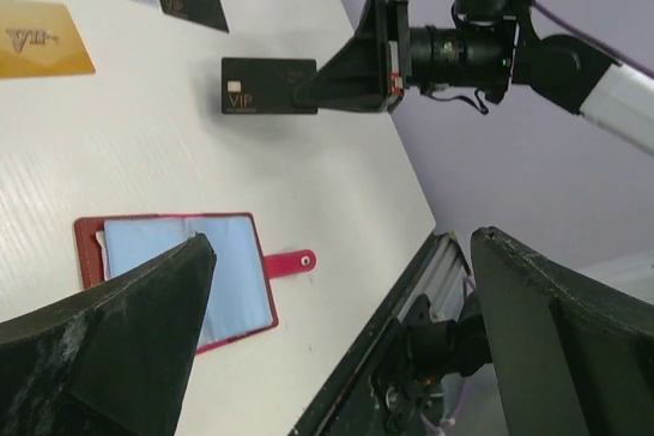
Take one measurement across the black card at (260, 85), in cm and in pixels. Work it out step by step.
True size ≈ 6.7 cm
Endpoints: (222, 85), (297, 85)
Apparent size = 297 - 222 = 75 px
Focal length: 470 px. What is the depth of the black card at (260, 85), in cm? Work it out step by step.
Depth = focal length * true size / apparent size = 470 * 6.7 / 75 = 42.0 cm
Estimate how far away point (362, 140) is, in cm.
68.4
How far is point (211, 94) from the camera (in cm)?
44.0
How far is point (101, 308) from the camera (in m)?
0.084
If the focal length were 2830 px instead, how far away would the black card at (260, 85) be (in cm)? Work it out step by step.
Depth = focal length * true size / apparent size = 2830 * 6.7 / 75 = 252.8 cm
